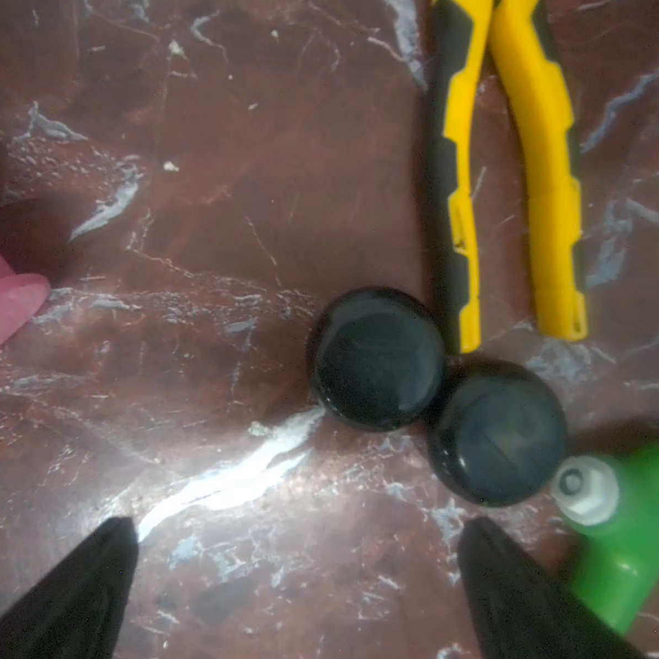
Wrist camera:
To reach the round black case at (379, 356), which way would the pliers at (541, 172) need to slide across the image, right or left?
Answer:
Left
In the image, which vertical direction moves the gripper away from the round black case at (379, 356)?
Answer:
Down
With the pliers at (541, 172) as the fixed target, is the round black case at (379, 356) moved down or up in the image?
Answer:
Up
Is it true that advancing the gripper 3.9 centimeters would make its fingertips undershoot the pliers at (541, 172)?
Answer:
Yes
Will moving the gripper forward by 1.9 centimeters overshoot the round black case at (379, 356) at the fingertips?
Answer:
No
